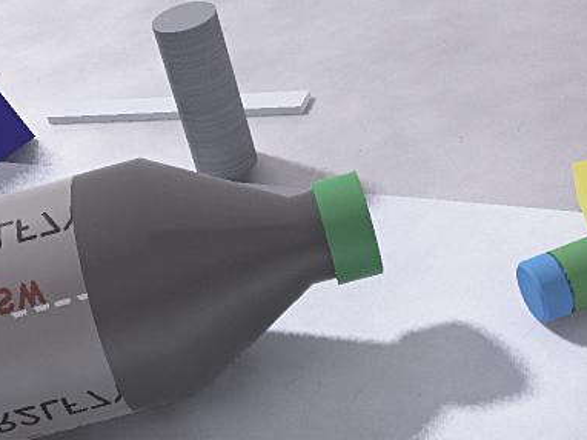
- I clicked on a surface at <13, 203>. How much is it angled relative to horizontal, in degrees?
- Around 6 degrees.
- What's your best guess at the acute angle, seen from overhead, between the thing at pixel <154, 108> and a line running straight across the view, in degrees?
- Around 18 degrees.
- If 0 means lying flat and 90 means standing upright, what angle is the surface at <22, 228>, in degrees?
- Around 17 degrees.
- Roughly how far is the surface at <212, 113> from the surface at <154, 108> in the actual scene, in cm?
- Around 7.6 centimeters.
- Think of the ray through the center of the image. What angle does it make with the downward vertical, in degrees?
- Around 57 degrees.
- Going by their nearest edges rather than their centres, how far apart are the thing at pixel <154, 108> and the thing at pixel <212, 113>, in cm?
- Around 2.4 centimeters.
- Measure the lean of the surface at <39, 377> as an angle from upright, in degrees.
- Around 3 degrees.
